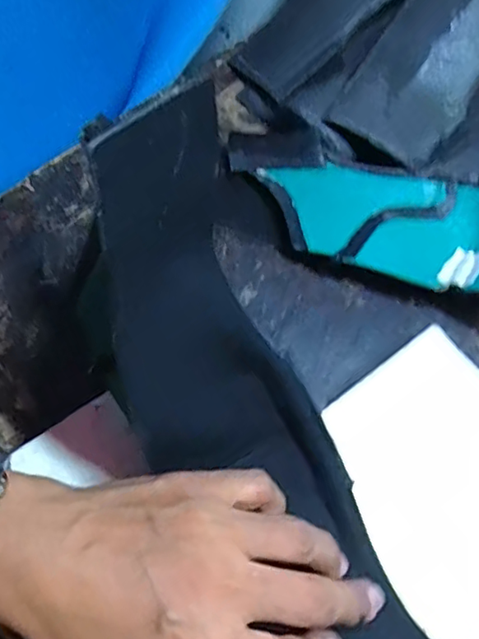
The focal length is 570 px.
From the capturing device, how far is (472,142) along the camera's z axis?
41.2 cm

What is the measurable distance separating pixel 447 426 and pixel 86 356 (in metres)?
0.21

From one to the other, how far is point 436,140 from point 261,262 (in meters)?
0.15

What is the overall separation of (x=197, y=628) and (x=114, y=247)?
13.9 centimetres

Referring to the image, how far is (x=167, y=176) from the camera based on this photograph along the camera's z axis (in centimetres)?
21.3

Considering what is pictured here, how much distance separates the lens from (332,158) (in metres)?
0.40

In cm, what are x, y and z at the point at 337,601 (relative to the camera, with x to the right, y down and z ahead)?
(3.8, 11.2, 24.7)

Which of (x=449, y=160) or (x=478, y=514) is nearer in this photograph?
(x=478, y=514)

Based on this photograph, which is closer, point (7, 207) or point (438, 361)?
point (438, 361)

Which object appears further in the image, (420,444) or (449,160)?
(449,160)

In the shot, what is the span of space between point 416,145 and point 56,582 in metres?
0.34

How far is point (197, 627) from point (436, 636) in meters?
0.12

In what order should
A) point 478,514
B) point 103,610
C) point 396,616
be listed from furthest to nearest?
point 478,514
point 396,616
point 103,610

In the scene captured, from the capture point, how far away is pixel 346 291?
1.269 ft

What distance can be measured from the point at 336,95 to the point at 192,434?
277 mm

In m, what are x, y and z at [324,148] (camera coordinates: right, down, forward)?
(0.060, -0.121, 0.400)

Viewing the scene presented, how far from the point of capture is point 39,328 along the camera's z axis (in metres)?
0.36

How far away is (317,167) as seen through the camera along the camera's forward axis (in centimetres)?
39.3

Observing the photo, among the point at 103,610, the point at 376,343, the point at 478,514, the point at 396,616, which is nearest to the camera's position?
the point at 103,610

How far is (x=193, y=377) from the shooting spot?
0.870ft

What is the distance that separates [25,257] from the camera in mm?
385

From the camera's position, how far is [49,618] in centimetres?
21.6

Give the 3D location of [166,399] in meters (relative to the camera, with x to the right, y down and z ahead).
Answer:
(-0.033, 0.036, 0.261)
